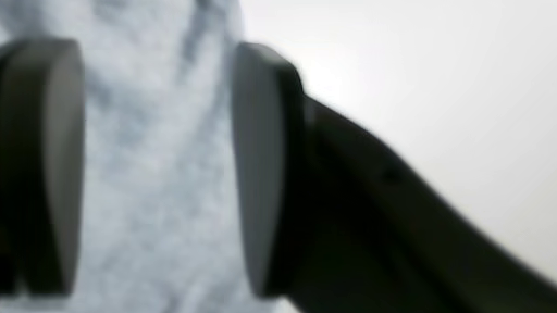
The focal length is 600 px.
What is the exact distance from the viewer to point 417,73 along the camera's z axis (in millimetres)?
388

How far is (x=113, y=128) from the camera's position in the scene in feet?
0.823

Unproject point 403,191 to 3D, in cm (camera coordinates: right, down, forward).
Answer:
(1.5, 0.4, 8.1)

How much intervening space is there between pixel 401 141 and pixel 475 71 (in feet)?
0.294

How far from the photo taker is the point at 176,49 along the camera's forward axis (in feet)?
0.907

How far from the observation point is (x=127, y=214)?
251 millimetres

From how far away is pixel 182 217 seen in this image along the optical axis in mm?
267

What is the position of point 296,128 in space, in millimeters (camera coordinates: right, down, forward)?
(2, -4, 92)

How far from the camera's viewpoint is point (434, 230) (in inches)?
2.91

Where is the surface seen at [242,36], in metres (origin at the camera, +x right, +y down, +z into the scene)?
(-0.019, -0.061, 0.301)

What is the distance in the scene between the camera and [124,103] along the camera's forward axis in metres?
0.255

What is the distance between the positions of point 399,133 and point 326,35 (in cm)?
7.3

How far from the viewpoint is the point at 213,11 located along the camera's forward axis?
292 mm

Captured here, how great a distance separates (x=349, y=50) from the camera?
14.01 inches
